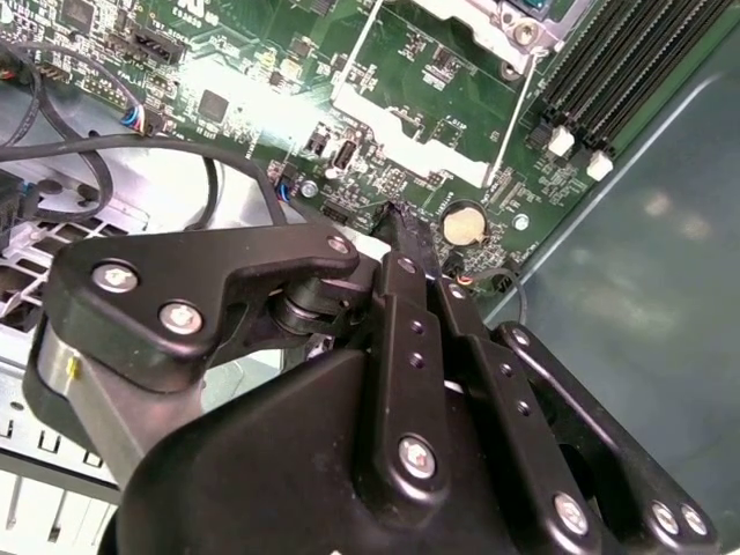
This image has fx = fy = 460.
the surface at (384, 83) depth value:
0.187 m
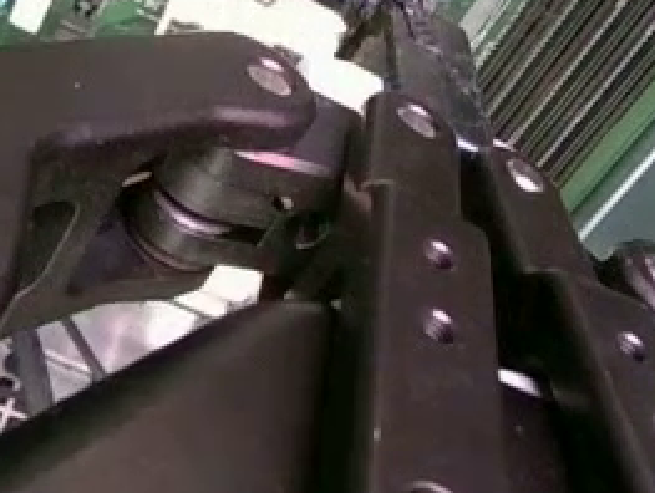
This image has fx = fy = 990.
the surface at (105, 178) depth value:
0.098 m
